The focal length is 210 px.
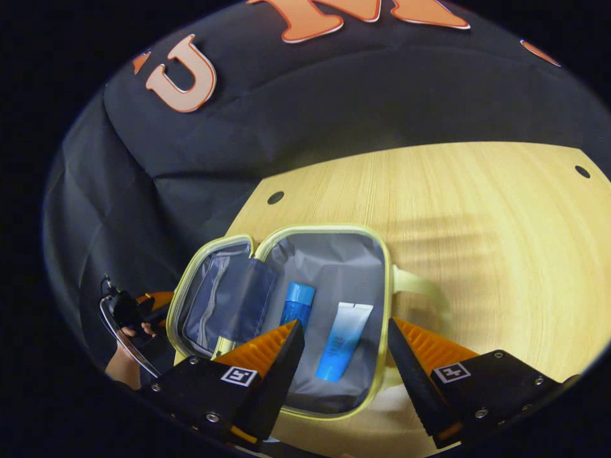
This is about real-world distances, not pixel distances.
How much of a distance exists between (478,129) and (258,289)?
58.0 centimetres

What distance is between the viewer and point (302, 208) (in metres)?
0.47

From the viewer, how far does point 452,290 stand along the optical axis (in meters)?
0.20

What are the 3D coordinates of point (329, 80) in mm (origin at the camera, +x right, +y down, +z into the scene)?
(29, -340, 306)

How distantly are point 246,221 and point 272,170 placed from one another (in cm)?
19.4

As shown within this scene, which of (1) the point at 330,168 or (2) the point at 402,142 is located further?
(1) the point at 330,168

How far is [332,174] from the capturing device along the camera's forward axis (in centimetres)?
50.3

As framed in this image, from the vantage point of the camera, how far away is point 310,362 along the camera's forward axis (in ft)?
0.73

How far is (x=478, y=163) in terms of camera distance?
293mm

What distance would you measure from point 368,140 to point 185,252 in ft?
2.45

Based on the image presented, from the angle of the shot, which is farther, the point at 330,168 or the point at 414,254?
the point at 330,168

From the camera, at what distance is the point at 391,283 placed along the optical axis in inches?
7.72

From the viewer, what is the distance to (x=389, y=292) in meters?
0.18

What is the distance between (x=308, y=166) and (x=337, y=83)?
309mm

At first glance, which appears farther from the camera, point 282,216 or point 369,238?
point 282,216

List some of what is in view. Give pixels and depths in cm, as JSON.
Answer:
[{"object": "white-and-blue tube", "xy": [344, 340], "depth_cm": 20.8}, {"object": "dark grey fabric pocket", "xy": [243, 305], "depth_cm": 26.8}, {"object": "wooden table", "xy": [504, 254], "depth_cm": 18.1}, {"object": "open suitcase", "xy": [313, 318], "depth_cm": 26.5}]

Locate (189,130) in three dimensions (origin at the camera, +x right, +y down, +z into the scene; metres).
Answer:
(-0.375, -0.337, 0.484)

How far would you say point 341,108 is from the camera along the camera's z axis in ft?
1.21
